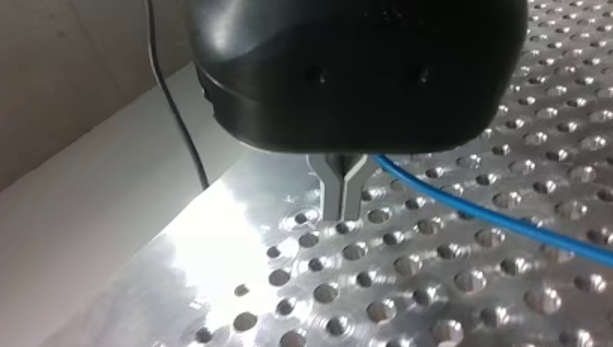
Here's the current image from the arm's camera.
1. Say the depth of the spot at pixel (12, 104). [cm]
206.1 centimetres
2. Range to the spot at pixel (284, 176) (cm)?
21.4 centimetres
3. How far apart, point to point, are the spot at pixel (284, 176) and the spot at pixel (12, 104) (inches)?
89.8 inches
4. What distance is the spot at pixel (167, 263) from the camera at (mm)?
185 millimetres
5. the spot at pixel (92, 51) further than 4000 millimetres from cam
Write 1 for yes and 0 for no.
0
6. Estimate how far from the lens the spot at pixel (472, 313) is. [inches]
5.1 inches
